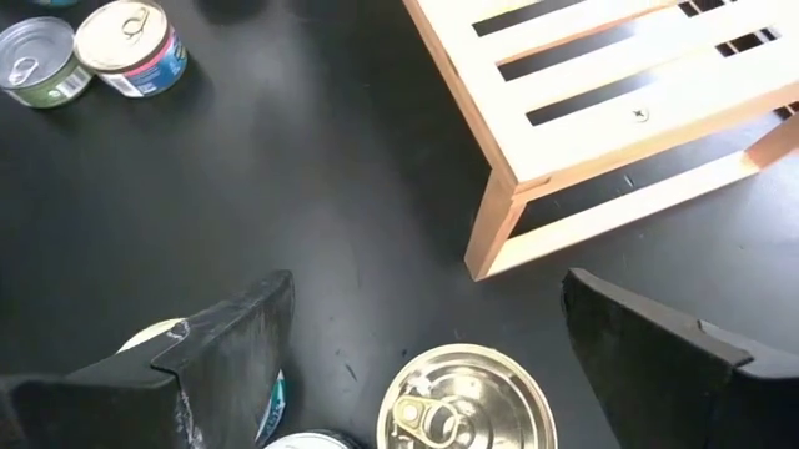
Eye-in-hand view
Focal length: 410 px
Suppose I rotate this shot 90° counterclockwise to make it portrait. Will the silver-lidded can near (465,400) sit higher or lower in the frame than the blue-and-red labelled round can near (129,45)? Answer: higher
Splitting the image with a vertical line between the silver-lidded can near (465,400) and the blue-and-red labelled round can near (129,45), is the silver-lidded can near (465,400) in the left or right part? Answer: right
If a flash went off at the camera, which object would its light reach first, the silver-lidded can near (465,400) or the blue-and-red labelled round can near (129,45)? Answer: the silver-lidded can
